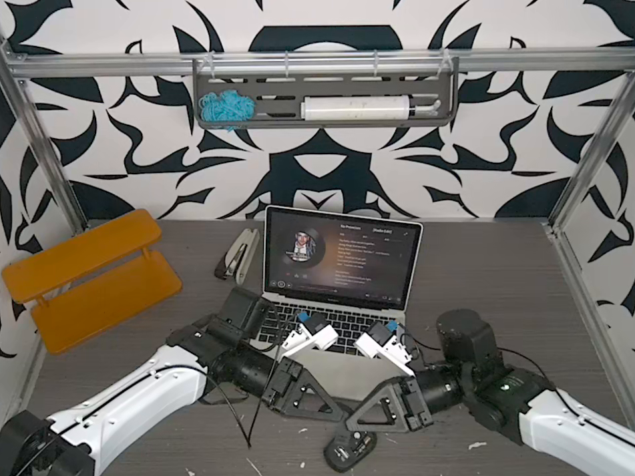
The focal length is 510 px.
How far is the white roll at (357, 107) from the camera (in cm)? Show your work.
Edge pixels: (300, 107), (414, 107)
True span ≈ 20.4 cm
Span in pixels = 414 - 300 = 114 px
Distance from the camera = focal length × true span / span in pixels = 510 × 20.4 / 114 = 91.3 cm
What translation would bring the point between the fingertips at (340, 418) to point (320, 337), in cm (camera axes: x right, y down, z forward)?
-2.4, -10.4, 2.7
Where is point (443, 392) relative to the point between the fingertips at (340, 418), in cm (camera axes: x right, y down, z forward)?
13.2, -3.8, -1.5
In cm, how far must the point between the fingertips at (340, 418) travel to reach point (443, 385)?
14.1
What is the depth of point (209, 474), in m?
0.85
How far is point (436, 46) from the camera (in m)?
0.94
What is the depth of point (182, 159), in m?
1.13
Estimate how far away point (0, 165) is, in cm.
95.0
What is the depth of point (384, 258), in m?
0.98
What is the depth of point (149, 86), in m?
0.99
